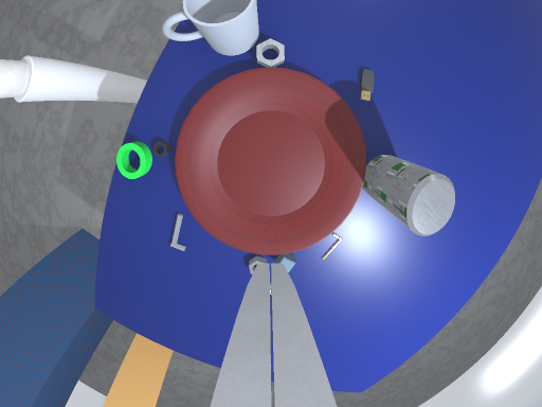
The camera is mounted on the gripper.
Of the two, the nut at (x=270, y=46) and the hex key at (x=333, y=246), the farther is the hex key.
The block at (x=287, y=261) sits 12.6 inches from the camera.
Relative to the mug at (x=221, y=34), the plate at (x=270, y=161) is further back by 4.6 inches.
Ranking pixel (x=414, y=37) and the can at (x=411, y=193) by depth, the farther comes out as pixel (x=414, y=37).
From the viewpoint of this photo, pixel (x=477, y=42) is 8.6 inches away.
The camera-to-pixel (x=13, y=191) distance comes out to 39.7 inches.
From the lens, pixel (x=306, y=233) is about 12.3 inches away.
